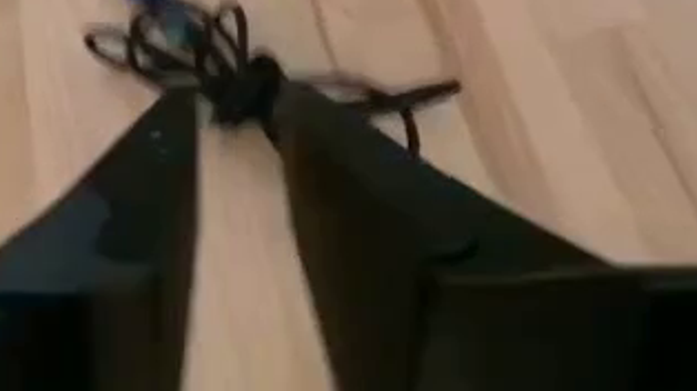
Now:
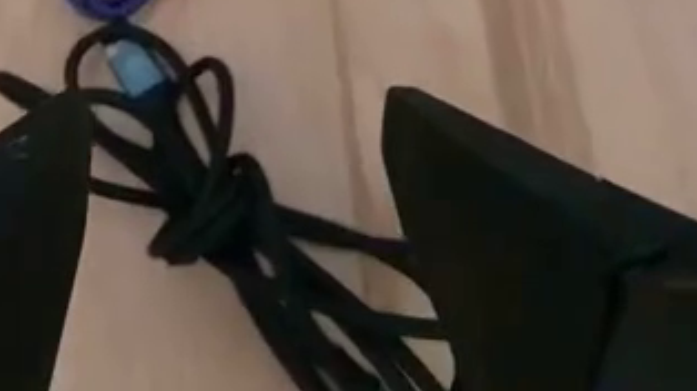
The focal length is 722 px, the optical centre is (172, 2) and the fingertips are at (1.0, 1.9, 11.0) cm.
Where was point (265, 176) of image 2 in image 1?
[276, 63]
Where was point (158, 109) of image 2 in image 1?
[197, 43]
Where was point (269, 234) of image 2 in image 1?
[283, 93]
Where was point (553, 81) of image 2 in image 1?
out of view
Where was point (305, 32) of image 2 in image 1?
out of view
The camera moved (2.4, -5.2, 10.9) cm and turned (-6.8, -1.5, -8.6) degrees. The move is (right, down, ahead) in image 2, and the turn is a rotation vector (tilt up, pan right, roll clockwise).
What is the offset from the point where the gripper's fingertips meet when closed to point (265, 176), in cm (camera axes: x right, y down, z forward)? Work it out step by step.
Match in image 1: (276, 63)
Lens distortion: small
Without the rotation = (276, 63) rotated by (6.8, 1.5, 8.6) degrees = (291, -6)
Disparity in y = -6 - 176 = -182 px
Pixels from centre = -6 - 2 = -8 px
Depth = (focal length × move down - pixels from centre × move ahead) / disparity = (722 × (-5.2) - (-8) × 10.9) / (-182) = (-3754.4 - (-87.2)) / (-182) = -3667.2 / (-182) = 20.1 cm
Right of the camera = (x - centre x) × depth / focal length = (265 - 172) × 20.1 / 722 = 2.6 cm
Down from the camera = (y - centre y) × depth / focal length = (176 - 2) × 20.1 / 722 = 4.8 cm
From the fingertips = (right, down, depth) - fingertips = (2.6, 4.8, 20.1) - (1.0, 1.9, 11.0) = (1.6, 2.9, 9.1) cm
Between the fingers? no
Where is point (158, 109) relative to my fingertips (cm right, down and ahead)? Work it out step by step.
Match in image 1: (197, 43)
Lens distortion: small
Without the rotation = (197, 43) rotated by (6.8, 1.5, 8.6) degrees = (216, -38)
Disparity in y = -38 - 109 = -147 px
Pixels from centre = -38 - 2 = -40 px
Depth = (focal length × move down - pixels from centre × move ahead) / disparity = (722 × (-5.2) - (-40) × 10.9) / (-147) = (-3754.4 - (-436)) / (-147) = -3318.4 / (-147) = 22.6 cm
Right of the camera = (x - centre x) × depth / focal length = (158 - 172) × 22.6 / 722 = -0.4 cm
Down from the camera = (y - centre y) × depth / focal length = (109 - 2) × 22.6 / 722 = 3.3 cm
From the fingertips = (right, down, depth) - fingertips = (-0.4, 3.3, 22.6) - (1.0, 1.9, 11.0) = (-1.4, 1.4, 11.6) cm
Between the fingers? no
